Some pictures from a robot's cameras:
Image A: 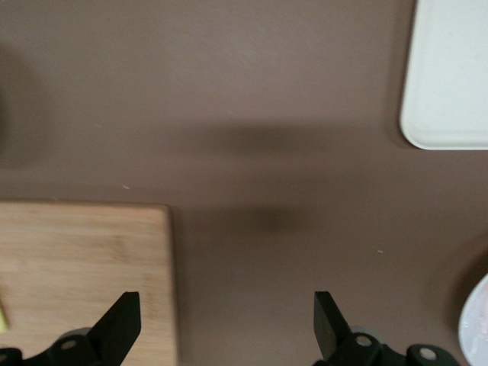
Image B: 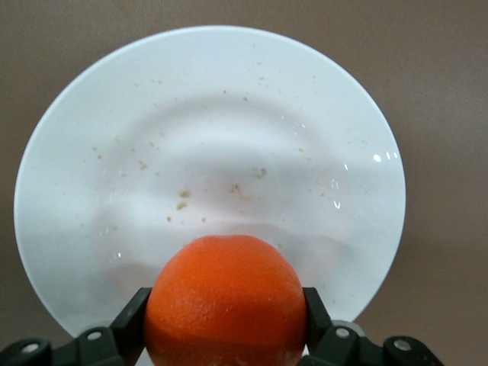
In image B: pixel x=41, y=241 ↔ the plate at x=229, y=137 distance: 12 cm.
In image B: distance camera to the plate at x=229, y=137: 18 cm.
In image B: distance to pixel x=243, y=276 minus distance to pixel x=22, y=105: -4 cm.
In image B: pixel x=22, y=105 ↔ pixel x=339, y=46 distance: 19 cm.
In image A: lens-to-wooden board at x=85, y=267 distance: 36 cm.
